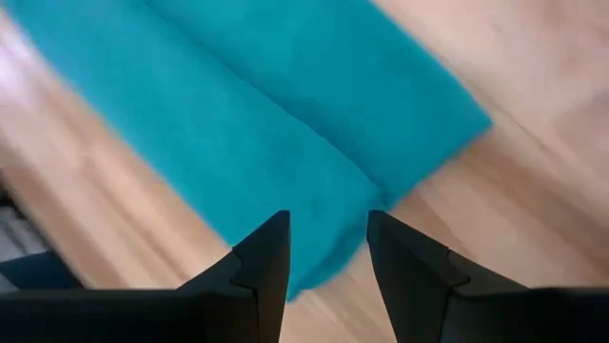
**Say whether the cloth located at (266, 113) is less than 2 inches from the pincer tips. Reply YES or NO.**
NO.

